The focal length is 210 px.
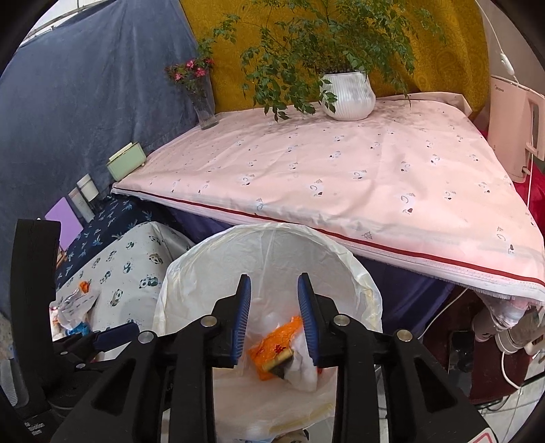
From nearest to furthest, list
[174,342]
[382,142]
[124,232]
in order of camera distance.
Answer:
[174,342] < [382,142] < [124,232]

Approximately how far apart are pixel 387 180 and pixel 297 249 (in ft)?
0.521

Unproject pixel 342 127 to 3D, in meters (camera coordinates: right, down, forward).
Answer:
(0.170, -0.253, 0.464)

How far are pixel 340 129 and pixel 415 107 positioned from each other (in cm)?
33.5

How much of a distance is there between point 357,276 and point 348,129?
391mm

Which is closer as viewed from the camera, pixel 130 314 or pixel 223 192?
pixel 130 314

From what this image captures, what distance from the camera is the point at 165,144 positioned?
0.964 metres

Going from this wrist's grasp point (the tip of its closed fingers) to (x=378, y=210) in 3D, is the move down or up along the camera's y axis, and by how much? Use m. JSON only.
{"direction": "up", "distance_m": 0.057}

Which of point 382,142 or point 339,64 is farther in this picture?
point 339,64

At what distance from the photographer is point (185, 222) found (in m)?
0.811

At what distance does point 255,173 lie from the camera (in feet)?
1.210

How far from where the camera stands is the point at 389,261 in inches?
7.82

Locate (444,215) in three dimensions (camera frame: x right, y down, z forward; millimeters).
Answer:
(196, -15, 184)

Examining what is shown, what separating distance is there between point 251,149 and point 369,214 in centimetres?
36.0

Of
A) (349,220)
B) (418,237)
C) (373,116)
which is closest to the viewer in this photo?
(418,237)

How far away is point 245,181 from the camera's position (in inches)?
13.78

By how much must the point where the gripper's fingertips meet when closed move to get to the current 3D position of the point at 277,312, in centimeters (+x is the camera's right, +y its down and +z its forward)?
(0.7, 13.0, 27.0)

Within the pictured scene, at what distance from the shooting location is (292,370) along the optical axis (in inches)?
12.28

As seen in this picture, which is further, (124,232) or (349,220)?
(124,232)

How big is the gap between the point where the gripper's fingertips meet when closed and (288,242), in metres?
0.153

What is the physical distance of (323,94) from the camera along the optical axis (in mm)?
449

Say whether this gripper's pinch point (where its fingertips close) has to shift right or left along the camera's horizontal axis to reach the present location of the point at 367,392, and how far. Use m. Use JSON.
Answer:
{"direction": "right", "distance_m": 0.026}

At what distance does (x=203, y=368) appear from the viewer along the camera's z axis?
0.054m

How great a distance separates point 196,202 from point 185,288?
6.70 inches

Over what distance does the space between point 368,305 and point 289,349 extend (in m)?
0.233

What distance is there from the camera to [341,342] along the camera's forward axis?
0.228 feet

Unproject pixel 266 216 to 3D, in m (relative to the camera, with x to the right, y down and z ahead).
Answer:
(-0.010, -0.017, 0.287)
